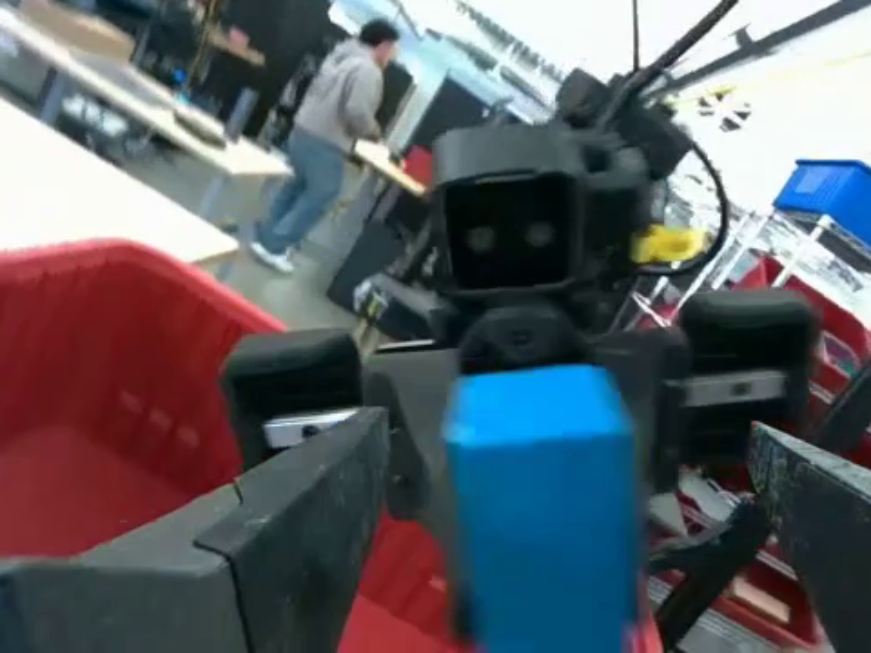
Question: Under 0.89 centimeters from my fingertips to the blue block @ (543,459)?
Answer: No.

